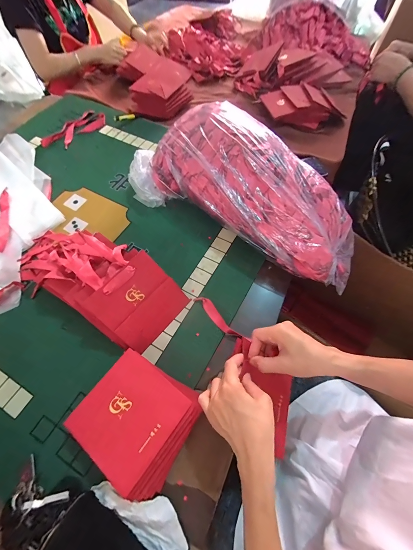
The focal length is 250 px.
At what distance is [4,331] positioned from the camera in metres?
0.47

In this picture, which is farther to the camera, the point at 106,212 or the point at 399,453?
the point at 106,212

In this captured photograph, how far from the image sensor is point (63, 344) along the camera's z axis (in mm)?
471

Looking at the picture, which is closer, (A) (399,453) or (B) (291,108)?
(A) (399,453)

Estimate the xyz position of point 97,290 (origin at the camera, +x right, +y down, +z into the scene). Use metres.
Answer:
(-0.187, 0.027, 0.421)

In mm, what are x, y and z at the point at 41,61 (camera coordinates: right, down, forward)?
(-598, -776, 890)

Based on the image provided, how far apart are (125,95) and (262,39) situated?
625 mm

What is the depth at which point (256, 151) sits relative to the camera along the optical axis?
494mm

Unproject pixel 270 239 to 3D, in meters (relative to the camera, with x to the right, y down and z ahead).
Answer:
(0.121, -0.068, 0.467)

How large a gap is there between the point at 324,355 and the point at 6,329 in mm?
568

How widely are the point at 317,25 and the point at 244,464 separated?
4.497 ft

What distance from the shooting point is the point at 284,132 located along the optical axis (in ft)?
2.31

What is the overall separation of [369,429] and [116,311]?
434 mm

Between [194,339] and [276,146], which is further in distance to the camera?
[276,146]

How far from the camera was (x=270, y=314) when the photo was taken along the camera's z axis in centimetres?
51.0

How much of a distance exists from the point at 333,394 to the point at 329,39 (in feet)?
3.96

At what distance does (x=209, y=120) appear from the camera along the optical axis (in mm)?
537

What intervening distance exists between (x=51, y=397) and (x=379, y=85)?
1.26m

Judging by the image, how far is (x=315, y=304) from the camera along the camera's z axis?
84.0 centimetres

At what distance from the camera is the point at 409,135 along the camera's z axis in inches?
29.35

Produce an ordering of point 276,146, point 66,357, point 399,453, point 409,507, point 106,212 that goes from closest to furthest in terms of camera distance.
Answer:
point 409,507, point 399,453, point 66,357, point 276,146, point 106,212

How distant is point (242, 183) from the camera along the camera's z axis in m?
0.49

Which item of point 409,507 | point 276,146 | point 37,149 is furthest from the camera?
point 37,149
